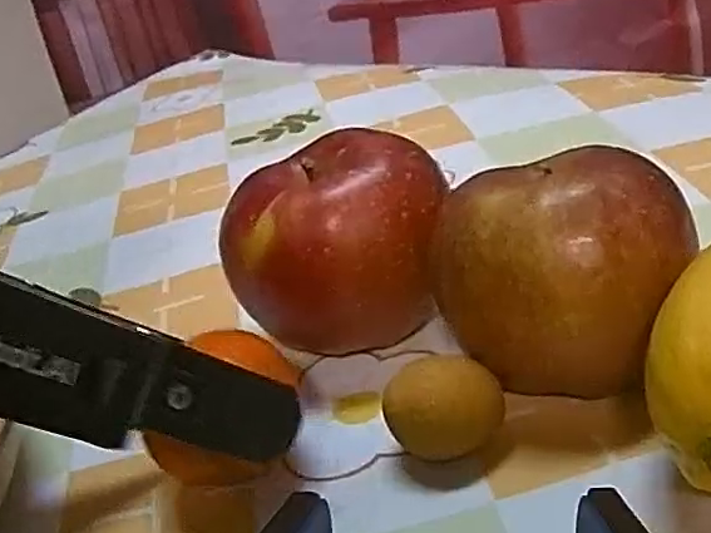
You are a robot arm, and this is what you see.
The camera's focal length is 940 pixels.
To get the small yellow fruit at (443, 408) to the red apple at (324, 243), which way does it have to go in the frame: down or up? Up.
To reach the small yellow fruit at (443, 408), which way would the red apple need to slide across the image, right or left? Right.
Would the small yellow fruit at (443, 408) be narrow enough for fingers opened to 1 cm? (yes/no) No.
